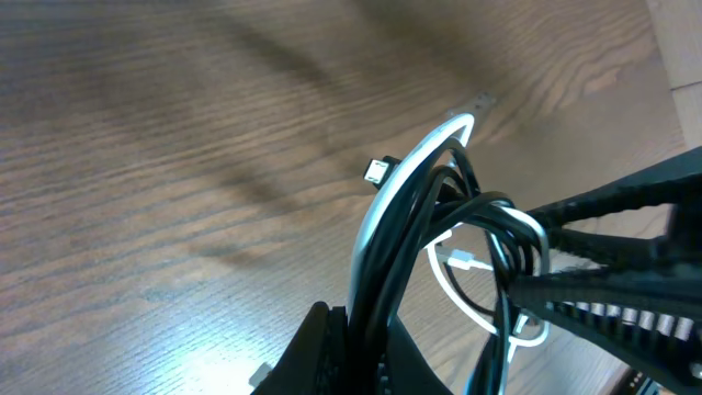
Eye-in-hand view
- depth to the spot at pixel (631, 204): 0.151 meters
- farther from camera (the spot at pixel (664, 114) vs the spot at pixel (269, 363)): the spot at pixel (664, 114)
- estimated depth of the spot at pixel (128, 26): 0.238 meters
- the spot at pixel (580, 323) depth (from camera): 0.140 meters
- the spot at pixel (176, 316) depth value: 0.240 meters
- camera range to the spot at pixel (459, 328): 0.358 meters
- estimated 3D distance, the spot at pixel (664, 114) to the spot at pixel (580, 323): 0.683 meters
